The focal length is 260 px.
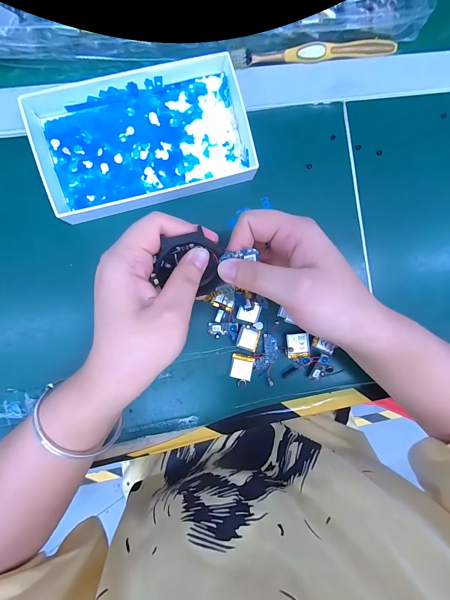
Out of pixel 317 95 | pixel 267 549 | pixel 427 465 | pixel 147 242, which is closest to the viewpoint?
pixel 147 242

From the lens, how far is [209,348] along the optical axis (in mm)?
254

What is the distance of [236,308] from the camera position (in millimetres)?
252

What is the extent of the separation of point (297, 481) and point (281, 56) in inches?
15.49

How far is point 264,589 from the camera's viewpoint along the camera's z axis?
0.168m

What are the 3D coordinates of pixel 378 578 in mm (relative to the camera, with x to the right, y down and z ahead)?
(93, 168, 158)

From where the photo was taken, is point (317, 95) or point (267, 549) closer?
point (267, 549)

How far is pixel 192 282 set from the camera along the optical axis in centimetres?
17.0

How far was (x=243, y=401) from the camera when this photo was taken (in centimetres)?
25.8

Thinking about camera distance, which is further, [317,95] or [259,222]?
[317,95]

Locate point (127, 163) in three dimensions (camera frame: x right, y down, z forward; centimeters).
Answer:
(-8.9, -12.5, 24.0)

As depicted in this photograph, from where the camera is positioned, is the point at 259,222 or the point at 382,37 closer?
the point at 259,222

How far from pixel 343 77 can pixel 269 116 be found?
87 mm

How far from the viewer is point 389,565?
0.161 meters

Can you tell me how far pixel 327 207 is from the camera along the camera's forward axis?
0.270 metres

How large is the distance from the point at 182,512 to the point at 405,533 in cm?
15.9

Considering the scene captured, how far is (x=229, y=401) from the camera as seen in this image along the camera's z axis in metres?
0.258

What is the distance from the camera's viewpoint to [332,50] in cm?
25.3

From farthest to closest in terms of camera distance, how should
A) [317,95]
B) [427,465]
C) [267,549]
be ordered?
[317,95], [427,465], [267,549]

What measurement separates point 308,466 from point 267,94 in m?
0.344

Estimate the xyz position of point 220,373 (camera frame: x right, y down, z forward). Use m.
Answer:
(-0.004, 0.072, 0.257)

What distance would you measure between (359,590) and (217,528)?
96mm

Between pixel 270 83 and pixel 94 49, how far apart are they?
0.543 feet
